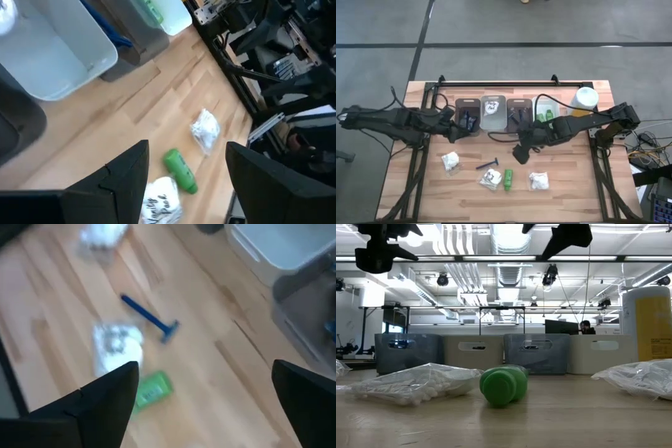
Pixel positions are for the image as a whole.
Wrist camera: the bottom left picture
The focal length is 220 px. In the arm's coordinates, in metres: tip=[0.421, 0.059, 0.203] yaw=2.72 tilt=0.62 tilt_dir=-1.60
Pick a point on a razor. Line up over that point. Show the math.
Razor: at (149, 317)
Going straight down, the gripper lands at: (237, 379)
Offset right in the image ≈ -0.128 m
Offset up in the image ≈ 0.093 m
Image right, in the arm's axes = (cos(yaw), sin(yaw)) = (cos(2.72), sin(2.72)) = (-0.912, 0.409)
Image up, in the arm's axes = (-sin(yaw), cos(yaw)) = (-0.409, -0.912)
Move = offset right * image right + offset up * image up = -0.128 * (-0.912, 0.409) + 0.093 * (-0.409, -0.912) = (0.079, -0.137) m
Goal = tip + move = (0.421, 0.059) + (0.079, -0.137) = (0.500, -0.078) m
Length of the move = sqrt(0.079^2 + (-0.137)^2) = 0.158 m
Lined up already (within 0.02 m)? 0.158 >= 0.02, so no
